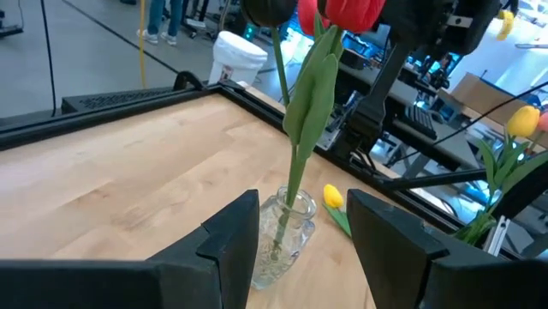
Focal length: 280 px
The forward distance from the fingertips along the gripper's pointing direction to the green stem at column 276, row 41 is ten centimetres.
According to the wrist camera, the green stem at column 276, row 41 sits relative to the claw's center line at six centimetres up.
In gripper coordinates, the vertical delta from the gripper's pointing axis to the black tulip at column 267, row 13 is eight centimetres up.
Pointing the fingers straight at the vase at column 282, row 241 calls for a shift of zero centimetres left and twelve centimetres down.
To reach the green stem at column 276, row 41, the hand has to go left.
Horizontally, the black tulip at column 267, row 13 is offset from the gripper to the left.
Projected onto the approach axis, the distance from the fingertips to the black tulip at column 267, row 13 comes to eight centimetres.
